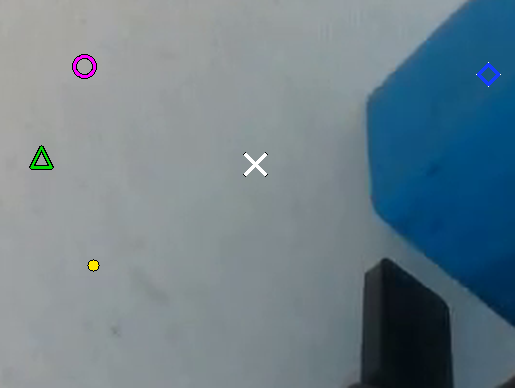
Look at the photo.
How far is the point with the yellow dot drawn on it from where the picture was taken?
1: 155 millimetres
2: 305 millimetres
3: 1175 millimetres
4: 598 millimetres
2
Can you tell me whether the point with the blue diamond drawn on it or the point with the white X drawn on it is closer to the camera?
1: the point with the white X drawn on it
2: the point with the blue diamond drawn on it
2
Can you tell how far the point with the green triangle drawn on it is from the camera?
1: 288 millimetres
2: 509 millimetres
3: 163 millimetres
1
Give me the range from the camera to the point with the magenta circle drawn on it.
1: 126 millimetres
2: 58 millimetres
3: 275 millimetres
3
